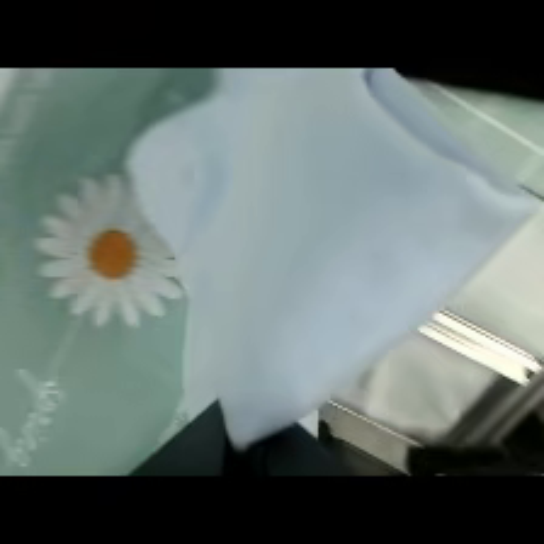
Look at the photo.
Pixel x=115, y=394 has a depth from the camera of 0.49 m.
The z-distance from the camera to pixel x=76, y=197 is 0.44 m.
Pixel x=159, y=314 appears at a camera distance of 0.46 m.
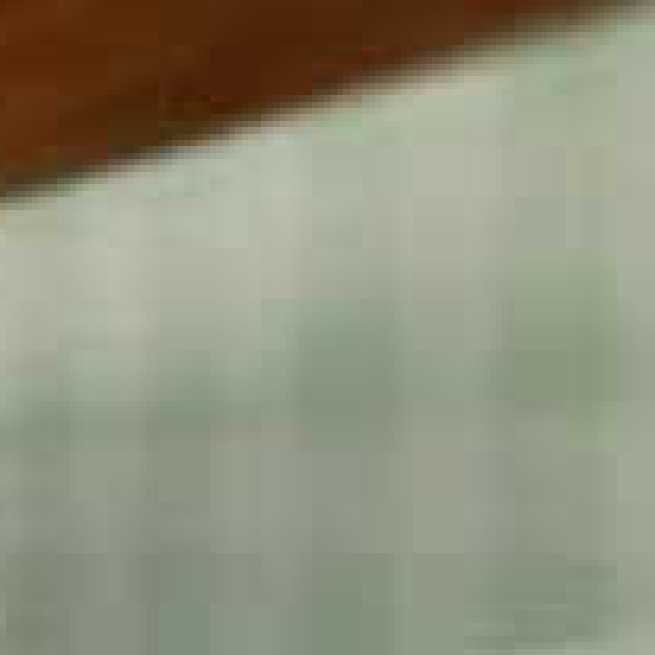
Pixel x=257, y=435 has a depth from the camera of 0.49 m.
The z-distance from the camera to pixel x=73, y=219 is 0.58 m.
Pixel x=104, y=467 appears at a camera distance of 0.55 m.
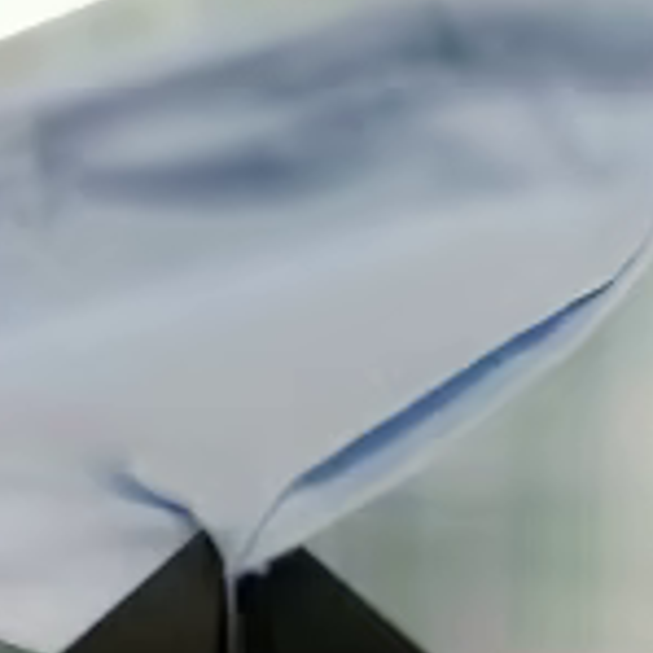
Pixel x=466, y=181 has a depth from the camera of 0.40 m.
The z-distance from the camera to pixel x=365, y=589 is 0.44 m.
Pixel x=488, y=615 appears at a camera distance of 0.42 m.
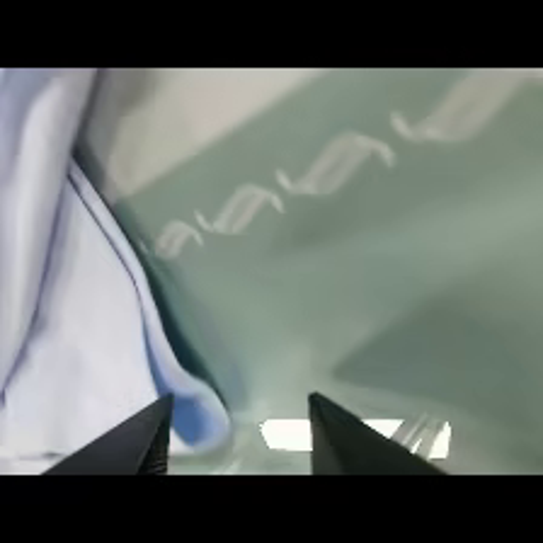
Pixel x=105, y=452 has a depth from the camera of 0.14 m.
The z-distance from the camera to pixel x=323, y=359 is 0.17 m.
Pixel x=209, y=408 appears at a camera distance of 0.21 m.
